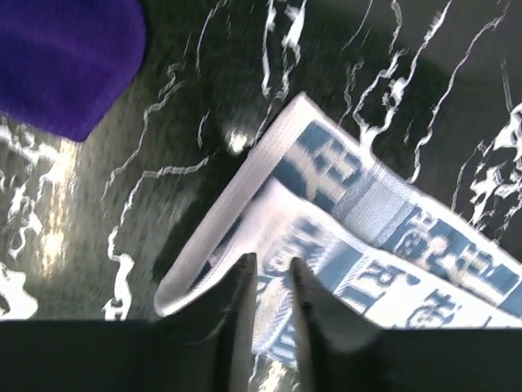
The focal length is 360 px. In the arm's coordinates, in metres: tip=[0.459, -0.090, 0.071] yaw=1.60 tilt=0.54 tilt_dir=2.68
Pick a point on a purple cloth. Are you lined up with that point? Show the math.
Purple cloth: at (60, 52)
Spot straight below the gripper: (245, 213)
Offset right in the picture ≈ -0.074 m
Offset up in the picture ≈ 0.080 m
Picture right, in the arm's axes = (cos(yaw), sin(yaw)) = (cos(1.60), sin(1.60)) = (-0.029, 1.000)
Picture up, in the arm's axes = (-sin(yaw), cos(yaw)) = (-1.000, -0.029)
Move = offset right × picture right + offset up × picture up = -0.074 × (-0.029, 1.000) + 0.080 × (-1.000, -0.029) = (-0.078, -0.076) m
Goal = tip + move = (0.459, -0.090) + (-0.078, -0.076) = (0.381, -0.166) m
Length of the move = √((-0.078)² + (-0.076)²) = 0.109 m
Lined up (within 0.02 m)? 0.109 ≥ 0.02, so no
